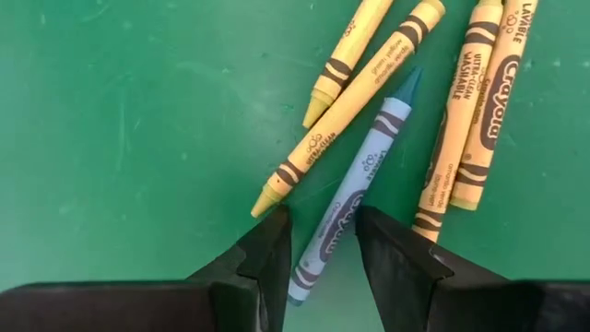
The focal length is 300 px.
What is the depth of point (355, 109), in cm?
9.7
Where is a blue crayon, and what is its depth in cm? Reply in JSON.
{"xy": [355, 199], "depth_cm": 10.0}
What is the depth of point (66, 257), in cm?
12.4
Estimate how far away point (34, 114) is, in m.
0.12
